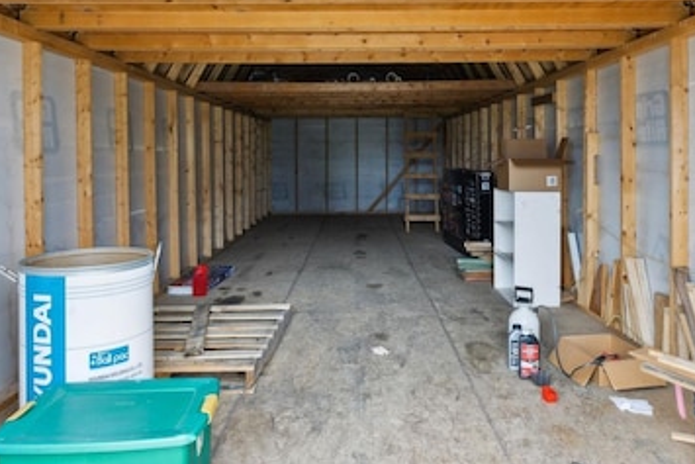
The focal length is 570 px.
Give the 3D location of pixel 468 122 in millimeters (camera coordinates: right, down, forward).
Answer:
(2205, -2004, 10065)

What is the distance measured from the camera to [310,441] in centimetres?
302

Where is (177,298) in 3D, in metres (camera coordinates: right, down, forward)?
(-1.58, 0.59, 5.48)

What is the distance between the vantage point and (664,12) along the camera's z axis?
3.44 m

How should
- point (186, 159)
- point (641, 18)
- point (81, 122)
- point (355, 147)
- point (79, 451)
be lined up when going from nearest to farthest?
point (79, 451) < point (641, 18) < point (81, 122) < point (186, 159) < point (355, 147)

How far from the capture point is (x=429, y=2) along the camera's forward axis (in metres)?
3.45

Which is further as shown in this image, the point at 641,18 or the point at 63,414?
the point at 641,18

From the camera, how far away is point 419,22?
3.53 metres

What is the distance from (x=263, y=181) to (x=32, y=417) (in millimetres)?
10556

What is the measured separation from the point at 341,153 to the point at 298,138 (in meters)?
1.08

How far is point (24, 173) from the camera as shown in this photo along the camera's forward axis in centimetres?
358

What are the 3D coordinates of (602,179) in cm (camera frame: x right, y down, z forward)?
(222, -47, 486)

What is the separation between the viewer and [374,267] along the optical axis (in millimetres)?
7336

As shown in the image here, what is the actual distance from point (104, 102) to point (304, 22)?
6.76 ft

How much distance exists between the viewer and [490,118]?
8413 millimetres

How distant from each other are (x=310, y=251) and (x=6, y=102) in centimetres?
545

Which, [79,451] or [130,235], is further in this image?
[130,235]

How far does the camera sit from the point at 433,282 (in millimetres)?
6460

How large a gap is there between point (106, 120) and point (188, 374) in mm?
2230

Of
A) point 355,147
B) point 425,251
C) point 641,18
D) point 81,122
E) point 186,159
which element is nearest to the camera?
point 641,18

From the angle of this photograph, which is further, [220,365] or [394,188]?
[394,188]

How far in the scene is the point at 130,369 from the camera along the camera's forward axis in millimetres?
2819

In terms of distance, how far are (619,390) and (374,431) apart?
1.61 m
